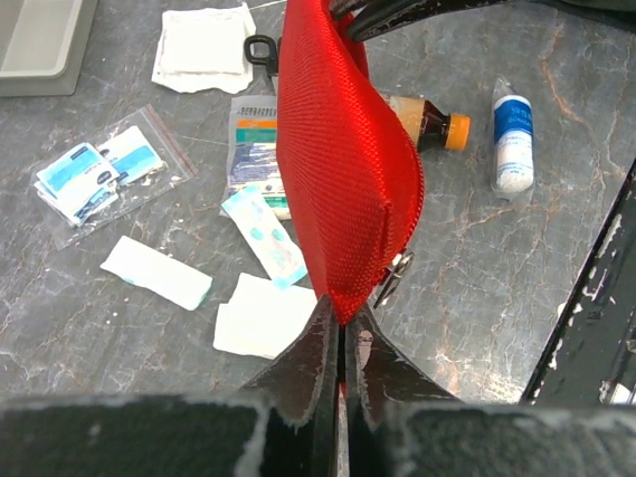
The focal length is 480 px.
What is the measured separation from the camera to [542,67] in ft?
1.483

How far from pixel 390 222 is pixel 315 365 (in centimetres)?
3.2

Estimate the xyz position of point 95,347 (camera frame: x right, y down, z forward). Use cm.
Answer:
(-16.7, 8.3, 37.3)

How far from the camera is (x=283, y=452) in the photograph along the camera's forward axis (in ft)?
0.140

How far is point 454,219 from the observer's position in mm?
395

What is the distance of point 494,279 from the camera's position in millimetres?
371

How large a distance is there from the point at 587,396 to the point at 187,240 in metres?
0.328

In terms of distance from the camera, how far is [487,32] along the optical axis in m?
0.474

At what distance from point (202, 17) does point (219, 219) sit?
230 millimetres

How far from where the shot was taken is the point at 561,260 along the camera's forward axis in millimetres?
374

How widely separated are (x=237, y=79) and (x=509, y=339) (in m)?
0.334

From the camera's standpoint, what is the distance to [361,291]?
11.0 centimetres

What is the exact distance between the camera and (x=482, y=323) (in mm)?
359

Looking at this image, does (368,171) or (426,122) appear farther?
(426,122)

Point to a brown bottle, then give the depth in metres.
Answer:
(433,124), 0.391 metres

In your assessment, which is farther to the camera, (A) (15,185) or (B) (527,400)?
(A) (15,185)

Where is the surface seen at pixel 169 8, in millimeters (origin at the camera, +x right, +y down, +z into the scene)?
(-154, -241, 515)

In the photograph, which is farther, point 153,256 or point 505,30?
point 505,30
